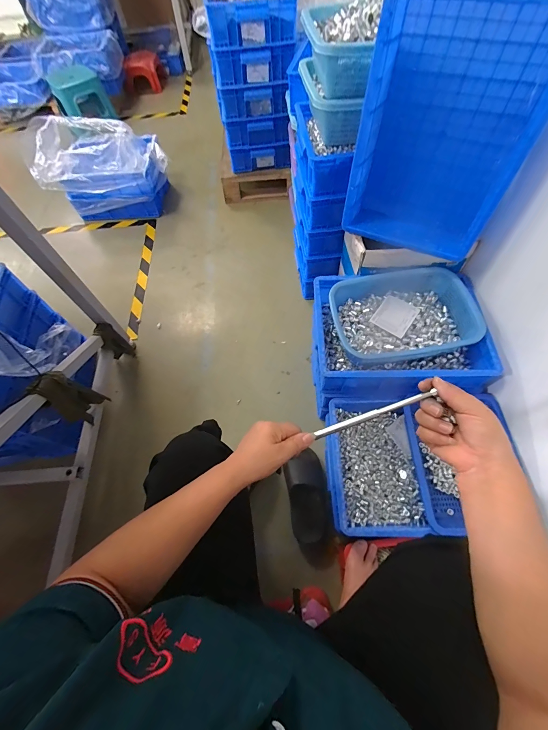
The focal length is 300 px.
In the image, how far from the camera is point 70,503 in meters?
0.751

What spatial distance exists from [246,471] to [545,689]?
0.321 metres

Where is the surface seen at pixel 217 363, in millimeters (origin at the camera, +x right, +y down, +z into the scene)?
(-207, -5, 1100)

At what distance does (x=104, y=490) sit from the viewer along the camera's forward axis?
2.797 ft

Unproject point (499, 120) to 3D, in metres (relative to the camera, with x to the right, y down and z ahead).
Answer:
(0.450, -0.488, 0.598)

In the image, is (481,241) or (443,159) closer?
(443,159)

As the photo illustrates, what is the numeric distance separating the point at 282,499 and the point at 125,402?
614mm

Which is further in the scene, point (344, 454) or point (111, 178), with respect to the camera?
point (111, 178)

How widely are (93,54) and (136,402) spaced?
6.759 ft

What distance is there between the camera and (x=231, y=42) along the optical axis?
1.048 meters

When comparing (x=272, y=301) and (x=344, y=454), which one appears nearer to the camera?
(x=344, y=454)

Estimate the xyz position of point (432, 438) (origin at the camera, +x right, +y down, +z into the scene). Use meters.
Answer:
(0.201, 0.093, 0.382)

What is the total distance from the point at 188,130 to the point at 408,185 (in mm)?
1735

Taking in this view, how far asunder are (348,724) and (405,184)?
2.982 ft

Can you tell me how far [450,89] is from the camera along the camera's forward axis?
0.604 metres

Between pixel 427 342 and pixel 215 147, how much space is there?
5.789ft

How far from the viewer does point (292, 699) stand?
0.674ft

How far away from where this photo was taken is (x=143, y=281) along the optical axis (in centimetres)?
129.9

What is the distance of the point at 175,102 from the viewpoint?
1.978 metres

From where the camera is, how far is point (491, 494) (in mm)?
329

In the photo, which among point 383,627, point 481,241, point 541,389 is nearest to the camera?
point 383,627

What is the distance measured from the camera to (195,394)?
1.038m

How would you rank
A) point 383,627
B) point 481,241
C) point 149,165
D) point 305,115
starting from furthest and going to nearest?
point 149,165, point 305,115, point 481,241, point 383,627
